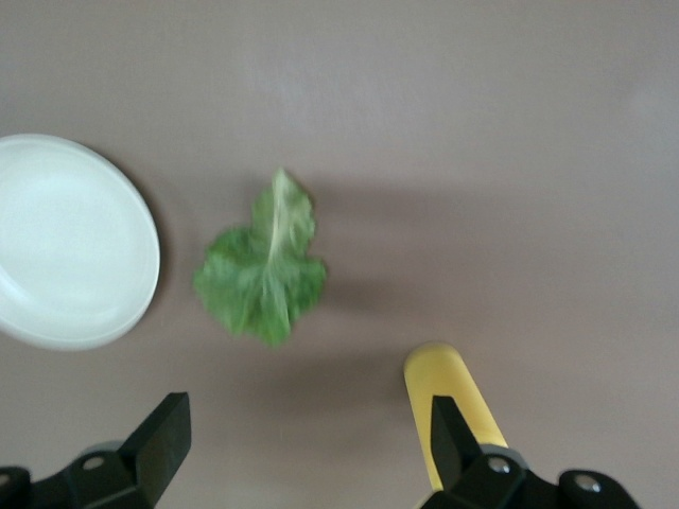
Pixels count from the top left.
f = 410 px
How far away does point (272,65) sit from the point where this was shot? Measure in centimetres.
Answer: 35.3 cm.
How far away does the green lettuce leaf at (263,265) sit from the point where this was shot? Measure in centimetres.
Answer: 40.0 cm.
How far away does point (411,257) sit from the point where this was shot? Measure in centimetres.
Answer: 40.0 cm.
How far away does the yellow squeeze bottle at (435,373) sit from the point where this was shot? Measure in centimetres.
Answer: 38.7 cm.
